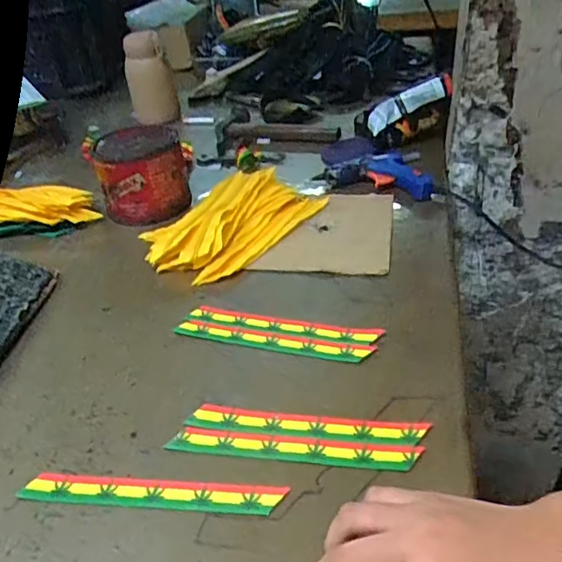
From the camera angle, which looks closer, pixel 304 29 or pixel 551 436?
pixel 551 436

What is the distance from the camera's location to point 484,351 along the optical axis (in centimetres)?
75.6

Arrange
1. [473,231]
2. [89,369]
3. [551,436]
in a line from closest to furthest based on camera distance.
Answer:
1. [89,369]
2. [473,231]
3. [551,436]

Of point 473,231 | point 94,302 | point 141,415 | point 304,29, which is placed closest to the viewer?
point 141,415

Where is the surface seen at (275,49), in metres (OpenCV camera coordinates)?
(-0.011, -0.447, 1.069)

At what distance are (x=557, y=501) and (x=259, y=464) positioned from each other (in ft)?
0.601

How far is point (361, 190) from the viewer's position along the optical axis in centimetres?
67.5

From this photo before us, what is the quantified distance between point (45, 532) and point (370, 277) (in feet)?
1.131

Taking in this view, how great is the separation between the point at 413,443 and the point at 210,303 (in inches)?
9.39

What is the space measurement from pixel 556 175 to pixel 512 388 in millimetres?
339

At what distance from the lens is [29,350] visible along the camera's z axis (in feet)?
1.631

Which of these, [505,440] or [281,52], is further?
[281,52]

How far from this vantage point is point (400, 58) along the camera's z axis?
3.465ft

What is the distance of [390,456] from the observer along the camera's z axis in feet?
1.228

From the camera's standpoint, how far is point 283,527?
343 mm

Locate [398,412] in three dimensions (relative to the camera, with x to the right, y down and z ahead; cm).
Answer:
(8.7, 9.8, 41.2)

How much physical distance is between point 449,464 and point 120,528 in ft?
0.715

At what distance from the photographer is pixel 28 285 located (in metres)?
0.557

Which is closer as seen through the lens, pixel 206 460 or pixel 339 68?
pixel 206 460

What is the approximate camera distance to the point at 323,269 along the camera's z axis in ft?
1.809

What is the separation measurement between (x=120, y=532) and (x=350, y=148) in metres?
0.574

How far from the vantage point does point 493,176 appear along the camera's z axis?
2.083 ft

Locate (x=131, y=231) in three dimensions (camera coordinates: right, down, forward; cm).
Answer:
(-17.5, -5.8, 64.9)
